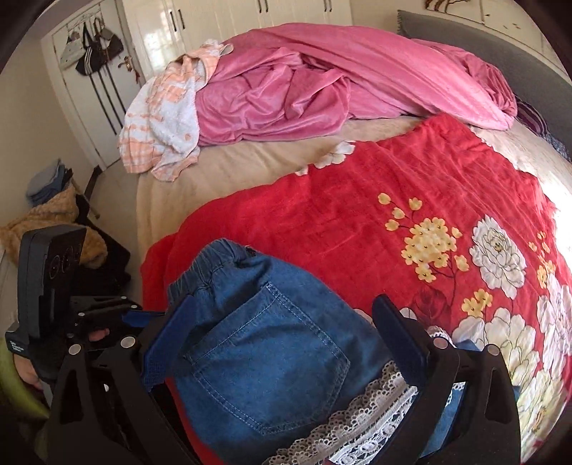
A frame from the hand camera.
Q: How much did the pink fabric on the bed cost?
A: The photo can't show what the pink fabric cost.
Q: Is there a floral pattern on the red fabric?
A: Yes, it has flowers.
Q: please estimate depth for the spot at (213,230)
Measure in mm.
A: Estimated at 261 mm.
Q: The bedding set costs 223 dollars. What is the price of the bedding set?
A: 223 dollars
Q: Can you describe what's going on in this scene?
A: A black gripper reaches over a bed, close to a piece of dark blue denim with lace-like trim beside it. The bed has a red and white floral cover, with a bunched pink cloth and an orange-and-white checked cloth farther back. Bags hang near a white door in the background.
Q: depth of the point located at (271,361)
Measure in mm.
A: Somewhere near 147 mm.
